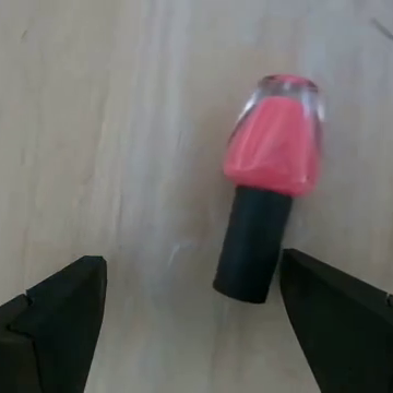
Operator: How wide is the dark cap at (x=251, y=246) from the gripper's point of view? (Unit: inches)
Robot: approx. 0.6 in
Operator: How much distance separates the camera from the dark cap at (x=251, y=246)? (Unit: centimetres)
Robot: approx. 9.6 cm
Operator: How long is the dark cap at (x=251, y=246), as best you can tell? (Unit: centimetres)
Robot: approx. 3.1 cm
